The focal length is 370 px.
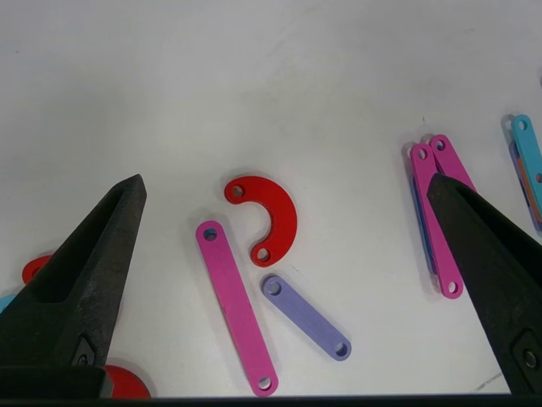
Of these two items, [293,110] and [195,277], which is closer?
[195,277]

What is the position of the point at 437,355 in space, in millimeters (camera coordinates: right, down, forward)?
(138, 126, 304)

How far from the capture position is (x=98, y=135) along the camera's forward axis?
9.85 inches

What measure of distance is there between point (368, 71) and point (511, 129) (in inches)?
5.70

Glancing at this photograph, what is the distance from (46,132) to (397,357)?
31.2 cm

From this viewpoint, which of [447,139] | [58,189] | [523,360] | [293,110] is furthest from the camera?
[447,139]

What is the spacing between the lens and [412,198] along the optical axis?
0.31 metres

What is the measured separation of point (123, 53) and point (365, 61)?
0.631 ft

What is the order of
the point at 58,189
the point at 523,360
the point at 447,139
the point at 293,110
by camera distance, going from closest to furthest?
the point at 523,360
the point at 58,189
the point at 293,110
the point at 447,139

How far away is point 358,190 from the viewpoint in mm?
296

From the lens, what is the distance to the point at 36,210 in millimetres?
237

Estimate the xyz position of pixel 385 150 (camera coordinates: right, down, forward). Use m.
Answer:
(0.095, -0.044, 0.305)

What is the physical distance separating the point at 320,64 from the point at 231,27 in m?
0.08

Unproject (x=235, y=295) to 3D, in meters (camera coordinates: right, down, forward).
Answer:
(-0.025, 0.065, 0.257)

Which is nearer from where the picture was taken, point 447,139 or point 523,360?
point 523,360

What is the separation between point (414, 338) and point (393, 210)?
0.11 meters

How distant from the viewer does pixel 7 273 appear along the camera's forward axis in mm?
230

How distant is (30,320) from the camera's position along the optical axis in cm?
7.0

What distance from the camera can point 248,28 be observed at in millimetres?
284

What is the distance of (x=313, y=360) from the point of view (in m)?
0.28

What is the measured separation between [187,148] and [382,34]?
0.640 feet

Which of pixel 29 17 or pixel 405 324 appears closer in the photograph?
pixel 29 17

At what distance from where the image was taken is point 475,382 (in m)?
0.31
